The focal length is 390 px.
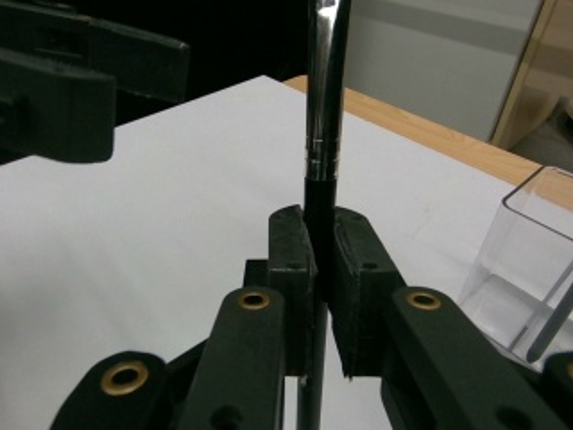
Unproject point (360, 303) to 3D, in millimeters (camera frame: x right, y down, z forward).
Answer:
(14, 17, 73)

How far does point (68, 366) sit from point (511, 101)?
4.904 feet

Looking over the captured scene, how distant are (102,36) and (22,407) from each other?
216mm

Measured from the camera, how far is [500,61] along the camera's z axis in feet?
4.205

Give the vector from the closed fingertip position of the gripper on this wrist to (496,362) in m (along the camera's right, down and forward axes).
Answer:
(0.021, 0.013, -0.061)

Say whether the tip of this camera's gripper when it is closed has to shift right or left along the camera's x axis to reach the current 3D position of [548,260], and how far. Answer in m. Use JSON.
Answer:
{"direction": "right", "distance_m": 0.132}

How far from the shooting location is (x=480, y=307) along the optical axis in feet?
0.847

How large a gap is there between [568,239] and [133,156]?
40.2cm

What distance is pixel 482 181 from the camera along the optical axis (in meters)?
0.397

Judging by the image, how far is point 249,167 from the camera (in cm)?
41.9

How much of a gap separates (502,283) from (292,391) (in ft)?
0.465

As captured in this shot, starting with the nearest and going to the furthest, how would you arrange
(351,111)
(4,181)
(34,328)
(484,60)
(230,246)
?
(34,328) < (230,246) < (4,181) < (351,111) < (484,60)

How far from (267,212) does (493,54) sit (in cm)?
127.5

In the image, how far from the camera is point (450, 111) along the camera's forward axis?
4.874ft

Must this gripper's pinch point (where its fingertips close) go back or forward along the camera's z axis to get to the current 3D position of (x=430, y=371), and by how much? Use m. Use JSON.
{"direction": "back", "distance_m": 0.060}

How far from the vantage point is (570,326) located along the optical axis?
0.213 m

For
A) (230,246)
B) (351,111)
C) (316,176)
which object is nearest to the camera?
(316,176)

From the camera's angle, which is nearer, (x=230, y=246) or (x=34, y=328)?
(x=34, y=328)

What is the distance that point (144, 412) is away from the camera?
0.047 m

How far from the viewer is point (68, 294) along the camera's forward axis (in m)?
0.289

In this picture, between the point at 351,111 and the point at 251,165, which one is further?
the point at 351,111

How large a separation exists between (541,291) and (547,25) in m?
1.296

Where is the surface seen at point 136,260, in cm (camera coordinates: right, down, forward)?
(-12.3, 3.8, 31.7)

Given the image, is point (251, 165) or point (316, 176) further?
point (251, 165)

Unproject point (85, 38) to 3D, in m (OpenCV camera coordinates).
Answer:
(-0.080, -0.070, 0.153)

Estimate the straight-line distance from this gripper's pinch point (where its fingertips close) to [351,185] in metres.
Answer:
0.290

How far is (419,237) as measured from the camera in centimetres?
33.8
